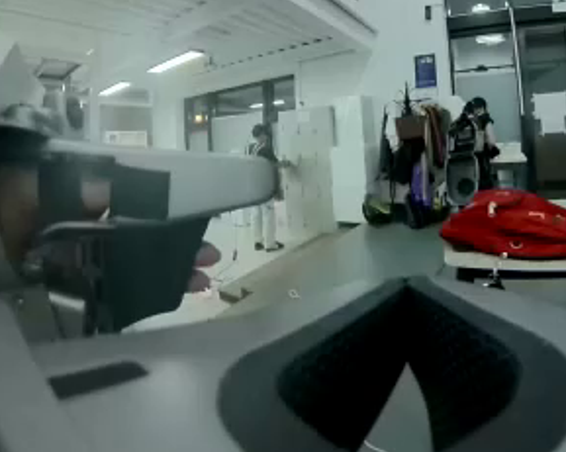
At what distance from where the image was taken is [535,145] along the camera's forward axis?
269.5cm

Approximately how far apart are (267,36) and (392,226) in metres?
3.117

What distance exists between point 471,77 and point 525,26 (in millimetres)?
1054

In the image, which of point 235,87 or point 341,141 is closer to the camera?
point 341,141

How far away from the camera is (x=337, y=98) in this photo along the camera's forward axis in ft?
12.015

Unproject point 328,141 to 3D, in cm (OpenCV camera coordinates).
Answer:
(55.5, -109.3, 383.5)

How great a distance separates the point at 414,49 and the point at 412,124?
3.832 ft

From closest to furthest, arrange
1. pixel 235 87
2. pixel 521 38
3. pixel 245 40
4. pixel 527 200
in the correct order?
pixel 527 200 < pixel 521 38 < pixel 245 40 < pixel 235 87

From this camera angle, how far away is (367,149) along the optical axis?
3.553m

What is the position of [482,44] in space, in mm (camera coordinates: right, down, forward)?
(2481, -2326, 2721)

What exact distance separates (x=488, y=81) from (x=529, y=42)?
79.2cm

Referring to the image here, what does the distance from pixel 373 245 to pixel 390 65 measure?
2368 millimetres

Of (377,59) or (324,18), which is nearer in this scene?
(324,18)

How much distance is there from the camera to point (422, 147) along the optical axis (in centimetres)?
299.3

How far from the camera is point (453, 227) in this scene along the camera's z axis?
0.776 meters

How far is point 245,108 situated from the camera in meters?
5.624

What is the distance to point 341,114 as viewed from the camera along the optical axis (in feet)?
11.986

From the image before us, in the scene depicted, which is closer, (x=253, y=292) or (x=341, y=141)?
(x=253, y=292)

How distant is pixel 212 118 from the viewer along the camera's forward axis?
6.299 m

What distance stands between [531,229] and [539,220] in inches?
1.89

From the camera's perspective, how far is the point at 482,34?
267.0 cm

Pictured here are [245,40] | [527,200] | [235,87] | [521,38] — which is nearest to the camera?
[527,200]

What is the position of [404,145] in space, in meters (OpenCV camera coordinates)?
(1.323, -0.868, 3.046)
